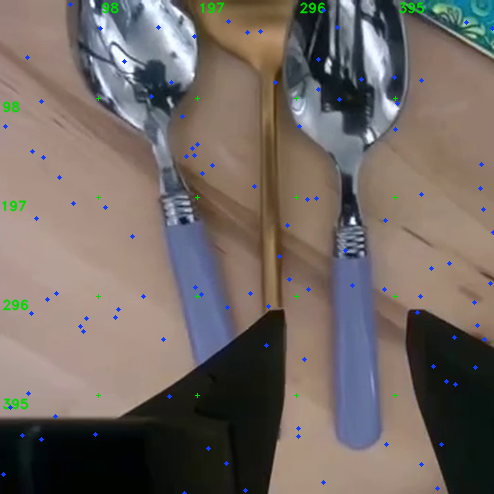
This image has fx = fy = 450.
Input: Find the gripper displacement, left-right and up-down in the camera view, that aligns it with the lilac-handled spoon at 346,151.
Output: 0.0 centimeters left and 3.7 centimeters up
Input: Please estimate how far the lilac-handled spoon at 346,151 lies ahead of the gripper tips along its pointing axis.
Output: 3.6 centimeters
